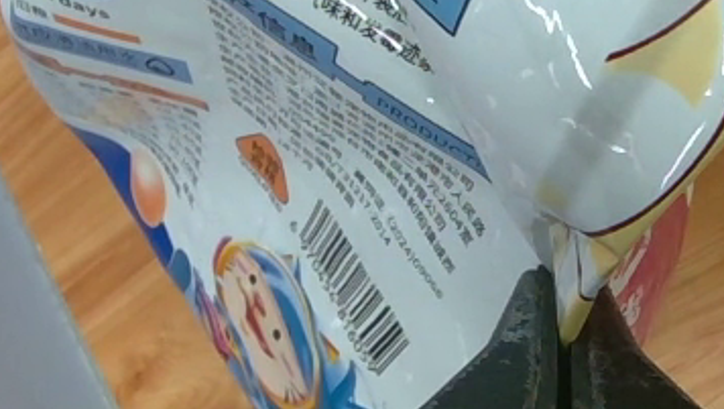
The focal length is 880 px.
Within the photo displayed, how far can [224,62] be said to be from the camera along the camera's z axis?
0.169 metres

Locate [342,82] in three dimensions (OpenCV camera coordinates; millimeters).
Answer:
(-3, -20, 147)

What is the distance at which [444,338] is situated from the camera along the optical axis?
163 millimetres

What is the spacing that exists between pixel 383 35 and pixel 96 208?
33.6 centimetres

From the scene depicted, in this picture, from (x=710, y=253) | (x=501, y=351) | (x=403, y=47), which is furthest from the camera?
(x=710, y=253)

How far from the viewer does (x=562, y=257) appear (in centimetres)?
11.2

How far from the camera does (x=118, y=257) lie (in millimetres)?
439

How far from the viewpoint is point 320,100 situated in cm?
15.6

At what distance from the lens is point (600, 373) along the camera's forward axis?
95 millimetres

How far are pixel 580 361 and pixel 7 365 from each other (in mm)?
412

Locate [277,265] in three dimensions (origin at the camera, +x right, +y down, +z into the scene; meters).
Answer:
(-0.017, 0.013, 0.197)

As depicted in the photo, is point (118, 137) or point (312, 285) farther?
point (118, 137)

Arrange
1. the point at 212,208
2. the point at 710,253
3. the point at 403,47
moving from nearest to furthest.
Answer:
1. the point at 403,47
2. the point at 212,208
3. the point at 710,253

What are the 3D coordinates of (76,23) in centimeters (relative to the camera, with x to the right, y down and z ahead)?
(-5.4, -3.5, 18.7)

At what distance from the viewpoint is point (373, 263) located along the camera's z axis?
170 millimetres

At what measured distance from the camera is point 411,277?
164 millimetres

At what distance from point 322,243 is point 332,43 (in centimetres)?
5.1

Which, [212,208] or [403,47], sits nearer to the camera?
[403,47]

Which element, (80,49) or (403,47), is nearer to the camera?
(403,47)

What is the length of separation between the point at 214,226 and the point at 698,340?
18.2 centimetres

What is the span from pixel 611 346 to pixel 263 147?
95 mm

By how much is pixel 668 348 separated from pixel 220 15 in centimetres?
21.8

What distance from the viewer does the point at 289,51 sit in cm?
15.1
